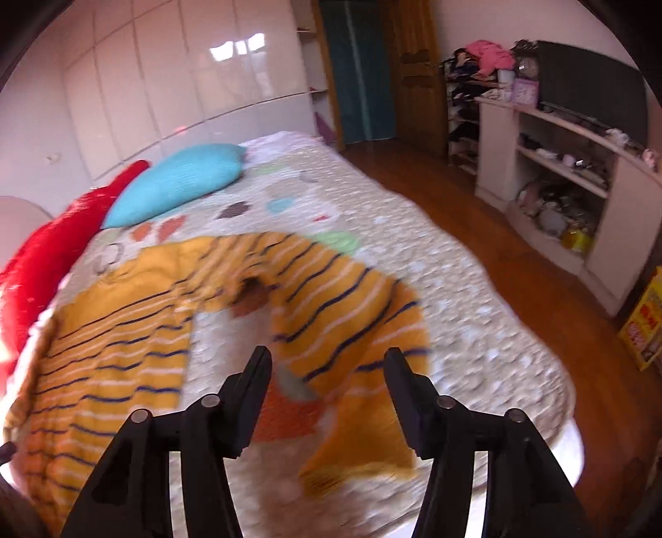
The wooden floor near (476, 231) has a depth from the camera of 1175 millimetres.
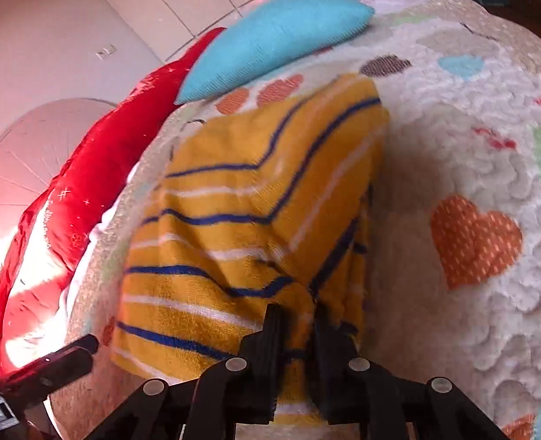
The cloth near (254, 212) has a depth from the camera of 148 millimetres.
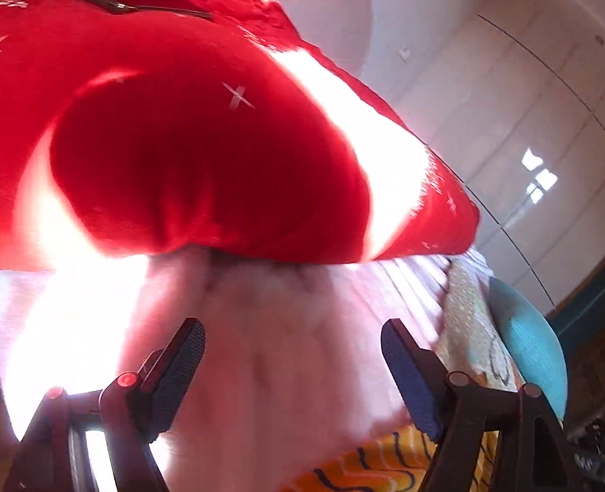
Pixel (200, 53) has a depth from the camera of 112 millimetres.
